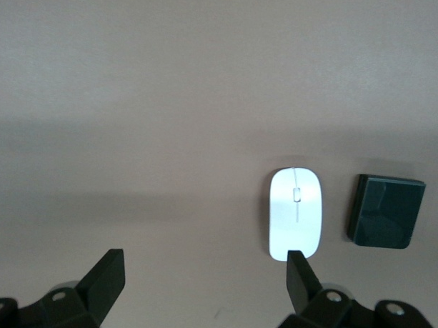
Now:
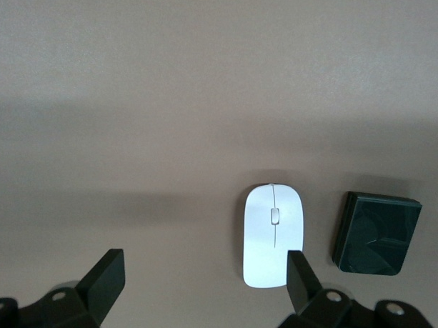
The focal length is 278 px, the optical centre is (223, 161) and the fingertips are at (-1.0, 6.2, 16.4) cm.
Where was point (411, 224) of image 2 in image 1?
[417, 201]
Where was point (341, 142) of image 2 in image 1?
[352, 130]
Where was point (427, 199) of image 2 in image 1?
[431, 179]
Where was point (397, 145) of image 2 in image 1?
[402, 132]
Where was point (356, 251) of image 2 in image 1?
[368, 226]
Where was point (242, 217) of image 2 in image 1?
[268, 197]
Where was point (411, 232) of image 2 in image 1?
[417, 208]
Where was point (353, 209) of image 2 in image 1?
[364, 189]
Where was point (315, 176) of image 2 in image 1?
[330, 161]
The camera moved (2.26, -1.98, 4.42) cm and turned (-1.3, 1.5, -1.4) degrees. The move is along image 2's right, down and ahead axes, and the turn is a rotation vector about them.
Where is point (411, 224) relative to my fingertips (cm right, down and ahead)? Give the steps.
Match in image 1: (417, 201)
Lens distortion: small
Corrected for the turn = (417, 201) rotated by (1.3, -1.5, 1.4) degrees = (405, 198)
Parallax in y = 198 − 224 = -26 px
Pixels from centre = 198 − 161 = 37 px
Depth = (focal length × move down − pixels from centre × move ahead) / parallax = (278 × (-1.98) − 37 × 4.42) / (-26) = (-550.44 − 163.54) / (-26) = -713.98 / (-26) = 27.5 cm
Right of the camera ≈ 18.8 cm
Down from the camera ≈ 6.4 cm
Offset = (right, down, depth) − fingertips = (18.8, 6.4, 27.5) − (-1.0, 6.2, 16.4) = (19.8, 0.2, 11.1) cm
Would the fingertips close on that exact spot? no
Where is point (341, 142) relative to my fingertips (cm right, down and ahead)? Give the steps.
Match in image 1: (352, 130)
Lens distortion: small
Corrected for the turn = (352, 130) rotated by (1.3, -1.5, 1.4) degrees = (344, 127)
Parallax in y = 127 − 142 = -15 px
Pixels from centre = 127 − 161 = -34 px
Depth = (focal length × move down − pixels from centre × move ahead) / parallax = (278 × (-1.98) − (-34) × 4.42) / (-15) = (-550.44 − (-150.28)) / (-15) = -400.16 / (-15) = 26.7 cm
Right of the camera = (x − centre x) × depth / focal length = (341 − 223) × 26.7 / 278 = 11.3 cm
Down from the camera = (y − centre y) × depth / focal length = (142 − 161) × 26.7 / 278 = -1.8 cm
Offset = (right, down, depth) − fingertips = (11.3, -1.8, 26.7) − (-1.0, 6.2, 16.4) = (12.3, -8.0, 10.3) cm
Would the fingertips close on that exact spot? no
